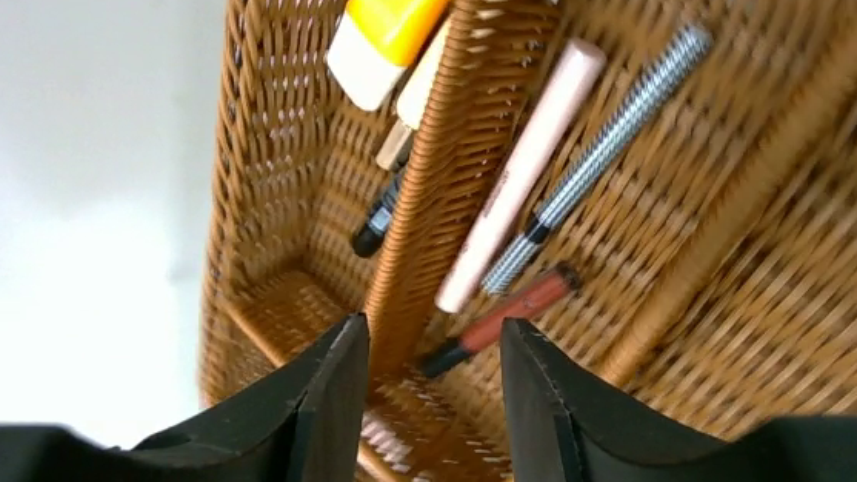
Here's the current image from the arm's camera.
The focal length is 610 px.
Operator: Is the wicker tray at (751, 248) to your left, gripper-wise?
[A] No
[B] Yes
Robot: [A] No
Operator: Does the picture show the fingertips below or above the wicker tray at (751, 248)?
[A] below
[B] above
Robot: [A] below
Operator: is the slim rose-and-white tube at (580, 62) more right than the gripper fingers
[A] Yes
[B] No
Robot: [A] Yes
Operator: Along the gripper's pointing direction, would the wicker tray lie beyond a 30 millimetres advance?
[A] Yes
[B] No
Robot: [A] Yes
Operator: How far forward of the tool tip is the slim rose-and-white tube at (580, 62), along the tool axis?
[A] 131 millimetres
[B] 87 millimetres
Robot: [B] 87 millimetres
